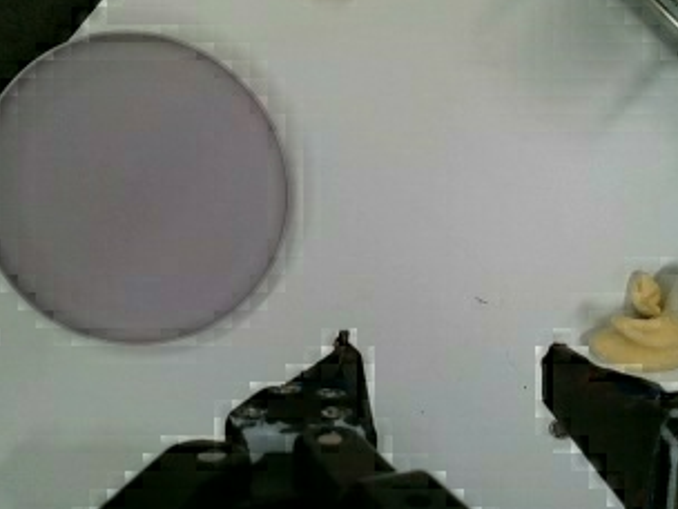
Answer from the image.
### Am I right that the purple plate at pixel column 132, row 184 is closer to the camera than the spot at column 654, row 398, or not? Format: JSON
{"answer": false}

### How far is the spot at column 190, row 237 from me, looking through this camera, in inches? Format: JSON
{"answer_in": 19.6}

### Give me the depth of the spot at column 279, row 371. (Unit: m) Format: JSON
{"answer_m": 0.519}

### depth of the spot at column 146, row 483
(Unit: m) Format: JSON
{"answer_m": 0.097}

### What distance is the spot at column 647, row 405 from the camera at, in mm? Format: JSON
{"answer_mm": 131}

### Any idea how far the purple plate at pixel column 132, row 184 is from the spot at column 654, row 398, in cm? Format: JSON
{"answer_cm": 42.4}

